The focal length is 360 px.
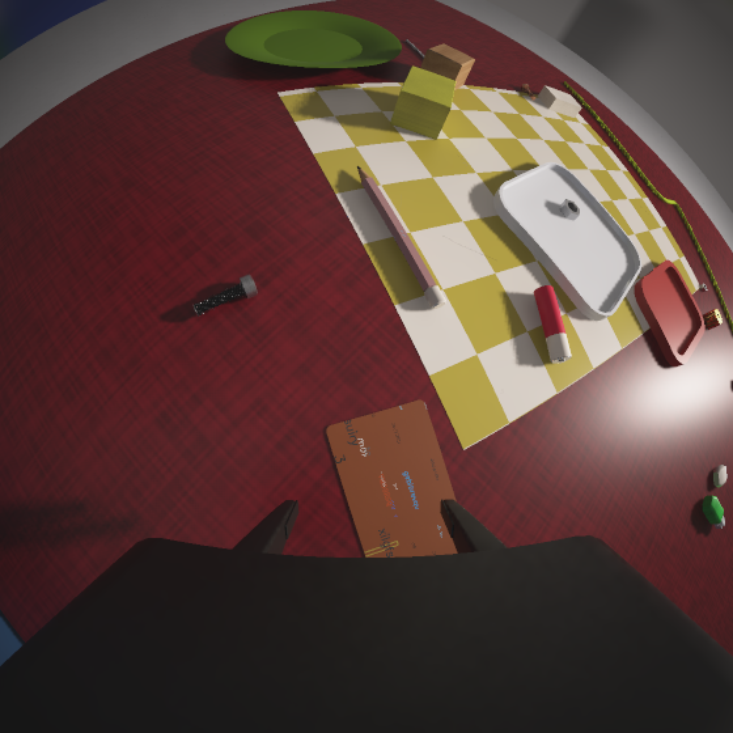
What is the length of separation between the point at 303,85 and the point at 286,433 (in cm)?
29.8

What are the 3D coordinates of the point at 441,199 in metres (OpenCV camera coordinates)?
(0.054, -0.119, 0.233)

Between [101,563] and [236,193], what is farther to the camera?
[236,193]

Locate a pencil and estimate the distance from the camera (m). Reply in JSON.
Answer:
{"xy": [403, 242], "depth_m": 0.204}

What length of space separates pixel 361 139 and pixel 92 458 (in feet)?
0.916

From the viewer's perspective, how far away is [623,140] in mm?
368

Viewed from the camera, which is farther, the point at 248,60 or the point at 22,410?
the point at 248,60

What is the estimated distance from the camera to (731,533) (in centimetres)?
21.3

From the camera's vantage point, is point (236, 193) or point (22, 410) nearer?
point (22, 410)

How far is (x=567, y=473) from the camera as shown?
0.192m

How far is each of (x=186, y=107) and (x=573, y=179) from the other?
0.360 metres

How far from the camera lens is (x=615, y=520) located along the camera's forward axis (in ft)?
0.624

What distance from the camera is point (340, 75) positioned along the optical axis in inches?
10.44

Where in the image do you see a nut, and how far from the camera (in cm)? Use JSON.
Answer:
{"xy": [570, 210], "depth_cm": 24.8}

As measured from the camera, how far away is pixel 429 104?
222 mm

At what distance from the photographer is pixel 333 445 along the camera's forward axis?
0.171 m

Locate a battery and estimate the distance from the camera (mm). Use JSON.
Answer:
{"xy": [553, 323], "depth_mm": 205}

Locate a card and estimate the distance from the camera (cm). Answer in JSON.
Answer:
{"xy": [394, 481], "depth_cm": 17.2}

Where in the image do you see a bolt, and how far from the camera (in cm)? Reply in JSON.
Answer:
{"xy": [232, 293], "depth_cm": 17.5}

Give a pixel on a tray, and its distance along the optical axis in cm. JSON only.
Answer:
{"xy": [568, 240], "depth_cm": 24.7}

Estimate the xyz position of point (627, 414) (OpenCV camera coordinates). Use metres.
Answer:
(0.194, 0.036, 0.215)

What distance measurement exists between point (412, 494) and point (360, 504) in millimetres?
27

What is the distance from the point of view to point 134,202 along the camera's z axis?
18.8cm
